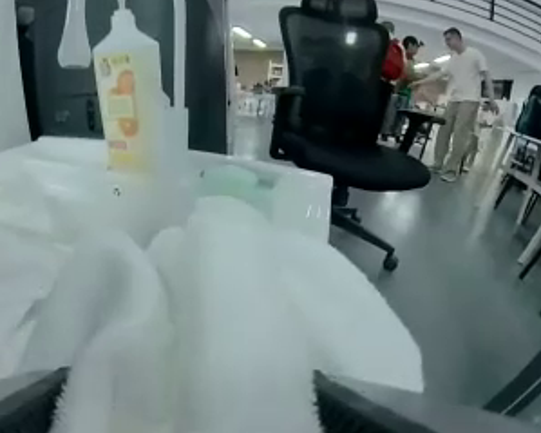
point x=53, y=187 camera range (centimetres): 39
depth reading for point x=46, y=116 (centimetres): 63
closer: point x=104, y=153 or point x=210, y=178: point x=210, y=178
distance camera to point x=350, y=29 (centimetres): 116
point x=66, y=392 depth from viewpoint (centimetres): 6
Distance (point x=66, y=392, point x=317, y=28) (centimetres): 143
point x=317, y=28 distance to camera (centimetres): 114
